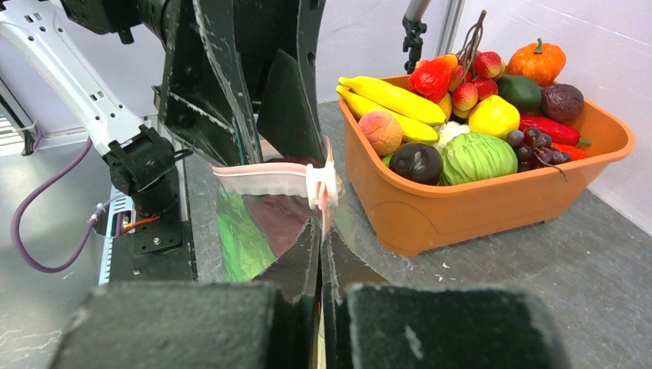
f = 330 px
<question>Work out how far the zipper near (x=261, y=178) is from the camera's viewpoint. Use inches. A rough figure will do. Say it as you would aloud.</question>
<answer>Six inches.</answer>
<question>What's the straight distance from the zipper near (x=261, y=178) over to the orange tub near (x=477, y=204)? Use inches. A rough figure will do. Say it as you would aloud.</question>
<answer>Thirteen inches.</answer>
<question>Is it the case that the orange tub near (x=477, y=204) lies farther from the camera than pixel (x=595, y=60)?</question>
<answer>Nope.</answer>
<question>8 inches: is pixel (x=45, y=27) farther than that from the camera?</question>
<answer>Yep.</answer>
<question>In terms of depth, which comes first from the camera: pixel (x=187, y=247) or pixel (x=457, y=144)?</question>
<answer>Pixel (x=457, y=144).</answer>
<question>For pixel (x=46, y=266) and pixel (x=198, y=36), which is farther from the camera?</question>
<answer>Pixel (x=46, y=266).</answer>
